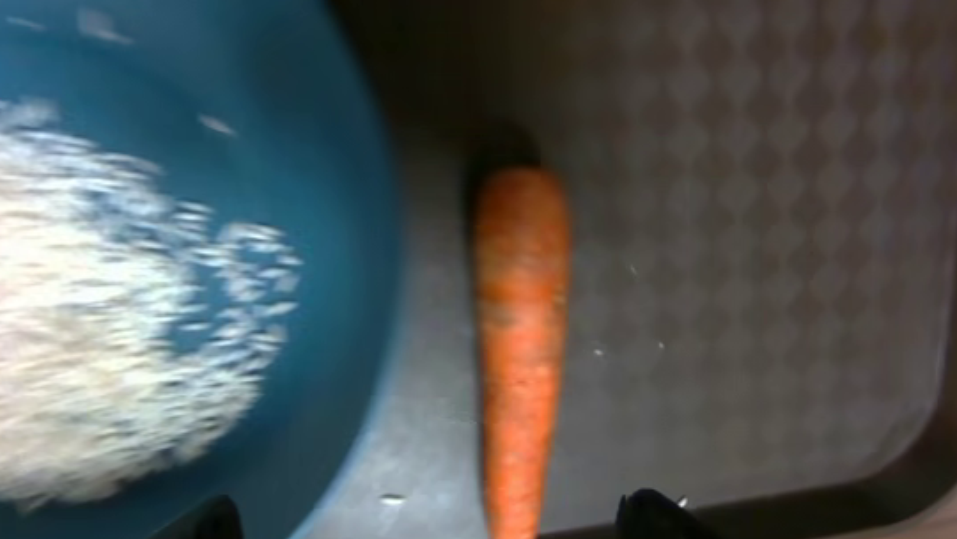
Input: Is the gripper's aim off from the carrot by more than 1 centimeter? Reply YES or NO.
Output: YES
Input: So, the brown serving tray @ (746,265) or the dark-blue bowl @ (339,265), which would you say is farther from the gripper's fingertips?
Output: brown serving tray
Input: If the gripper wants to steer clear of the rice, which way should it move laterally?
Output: right
